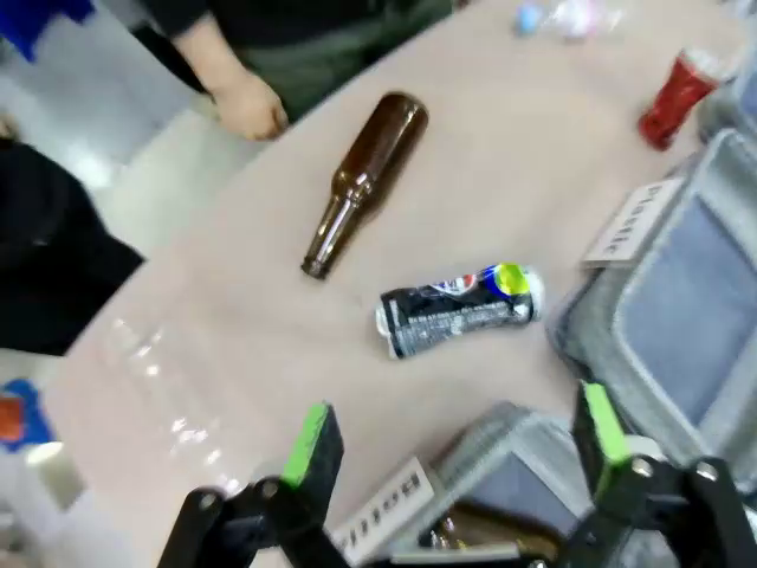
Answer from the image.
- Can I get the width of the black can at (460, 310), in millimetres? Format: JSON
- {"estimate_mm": 45}
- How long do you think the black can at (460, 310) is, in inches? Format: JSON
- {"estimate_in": 5.4}
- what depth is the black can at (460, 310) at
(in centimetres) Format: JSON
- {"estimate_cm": 33.2}
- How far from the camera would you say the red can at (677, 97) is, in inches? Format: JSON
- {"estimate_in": 13.3}
